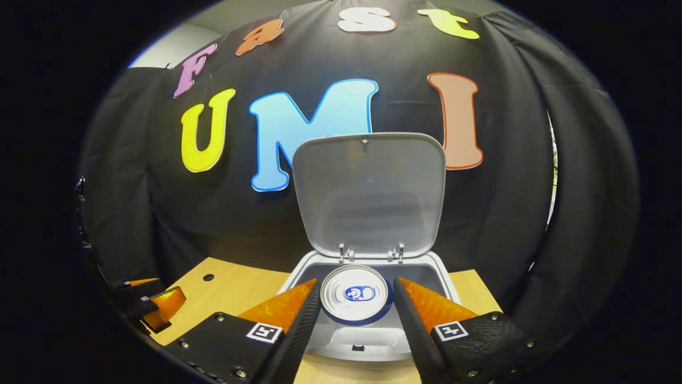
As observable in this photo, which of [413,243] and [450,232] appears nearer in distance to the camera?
[413,243]

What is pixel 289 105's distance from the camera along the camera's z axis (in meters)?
0.42

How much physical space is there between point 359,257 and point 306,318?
0.18 meters

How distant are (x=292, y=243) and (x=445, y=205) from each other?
45.0 centimetres

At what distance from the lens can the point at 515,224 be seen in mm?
429

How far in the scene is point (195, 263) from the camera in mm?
684

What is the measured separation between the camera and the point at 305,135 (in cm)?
43.2

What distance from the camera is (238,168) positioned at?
504mm

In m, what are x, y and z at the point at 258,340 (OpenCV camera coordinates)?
(-0.035, 0.066, 0.050)

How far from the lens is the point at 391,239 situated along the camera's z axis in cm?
24.4

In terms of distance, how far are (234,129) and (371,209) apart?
19.00 inches

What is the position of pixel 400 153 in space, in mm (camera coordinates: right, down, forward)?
(62, -47, 195)

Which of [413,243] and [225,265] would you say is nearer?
[413,243]

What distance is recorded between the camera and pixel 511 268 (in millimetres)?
450

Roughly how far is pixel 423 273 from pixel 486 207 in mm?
388

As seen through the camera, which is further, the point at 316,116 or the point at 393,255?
the point at 316,116

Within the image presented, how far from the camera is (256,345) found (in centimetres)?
4.6
